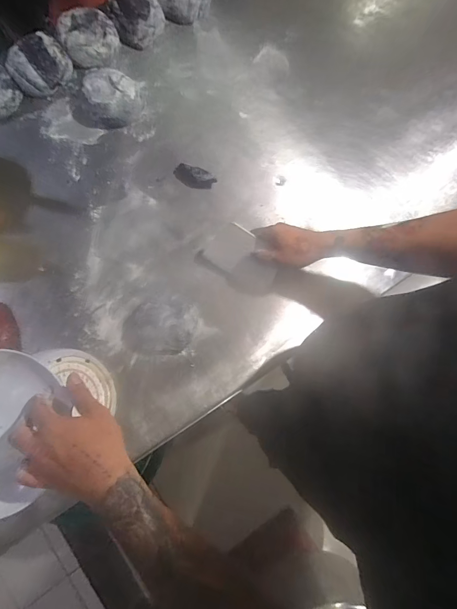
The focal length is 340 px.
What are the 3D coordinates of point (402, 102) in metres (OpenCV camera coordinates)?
(0.372, -0.435, 0.722)

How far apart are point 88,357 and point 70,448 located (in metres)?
0.23

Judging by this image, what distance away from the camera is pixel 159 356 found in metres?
0.61

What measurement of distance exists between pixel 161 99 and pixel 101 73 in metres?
0.12

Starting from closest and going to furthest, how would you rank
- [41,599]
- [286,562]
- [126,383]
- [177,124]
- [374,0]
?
[126,383] < [177,124] < [374,0] < [286,562] < [41,599]

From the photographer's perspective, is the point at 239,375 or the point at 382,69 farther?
the point at 382,69

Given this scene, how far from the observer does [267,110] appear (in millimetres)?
683

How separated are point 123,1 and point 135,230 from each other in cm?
49.2

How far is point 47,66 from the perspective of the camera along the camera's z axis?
2.130 ft

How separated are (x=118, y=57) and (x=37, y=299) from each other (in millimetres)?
536

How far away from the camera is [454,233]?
45.3 centimetres

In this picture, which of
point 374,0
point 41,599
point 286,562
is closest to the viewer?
point 374,0

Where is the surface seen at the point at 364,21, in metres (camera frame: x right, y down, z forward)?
(0.302, -0.631, 0.736)

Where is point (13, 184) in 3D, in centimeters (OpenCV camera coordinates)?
(-43.9, -24.3, 65.5)

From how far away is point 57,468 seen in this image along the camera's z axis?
355 millimetres

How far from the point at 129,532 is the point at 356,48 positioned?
0.99 metres

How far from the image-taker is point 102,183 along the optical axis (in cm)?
65.3

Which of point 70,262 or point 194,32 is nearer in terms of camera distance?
point 70,262

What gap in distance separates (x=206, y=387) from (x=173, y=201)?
0.36 m

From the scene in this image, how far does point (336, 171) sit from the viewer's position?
678 mm

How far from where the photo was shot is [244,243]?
0.58 m

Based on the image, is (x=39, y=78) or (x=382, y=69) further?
(x=382, y=69)

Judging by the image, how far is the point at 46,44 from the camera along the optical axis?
645 millimetres
